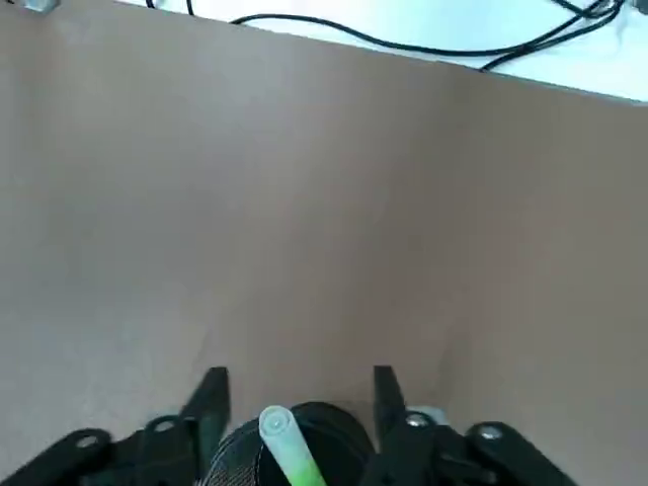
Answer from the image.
Question: The green pen closer than 20 millimetres to the fingertips? Return a boolean.
Answer: False

